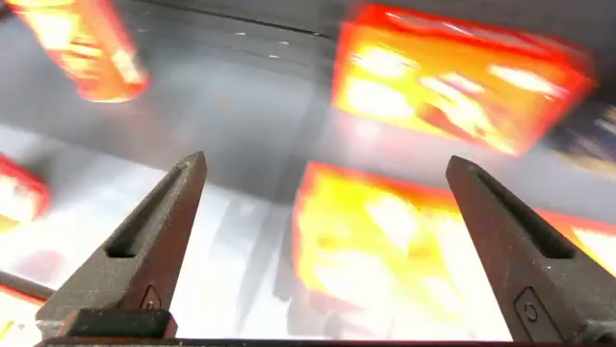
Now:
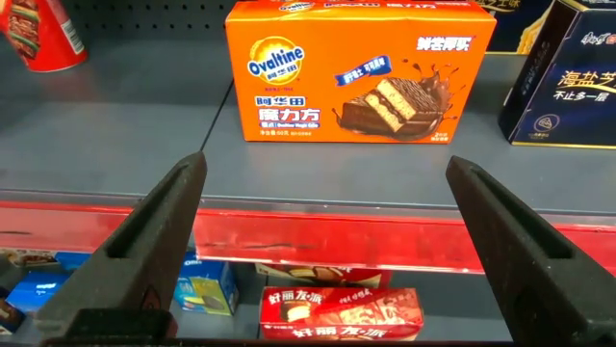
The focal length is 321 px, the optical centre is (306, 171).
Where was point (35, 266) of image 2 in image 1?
hidden
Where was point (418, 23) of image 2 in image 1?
hidden
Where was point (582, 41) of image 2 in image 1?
out of view
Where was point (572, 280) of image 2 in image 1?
on the gripper
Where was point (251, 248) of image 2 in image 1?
out of view
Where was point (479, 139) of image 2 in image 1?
hidden
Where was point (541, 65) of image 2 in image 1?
out of view
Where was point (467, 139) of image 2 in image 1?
hidden
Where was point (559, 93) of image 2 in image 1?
out of view
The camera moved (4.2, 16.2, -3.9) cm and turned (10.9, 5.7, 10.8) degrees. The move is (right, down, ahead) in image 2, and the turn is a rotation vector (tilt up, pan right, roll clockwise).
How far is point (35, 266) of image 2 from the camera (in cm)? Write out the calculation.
In image 1: hidden, so can't triangulate
Depth ≈ 60.4 cm
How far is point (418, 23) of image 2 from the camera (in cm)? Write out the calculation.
In image 1: hidden, so can't triangulate
Depth ≈ 21.8 cm
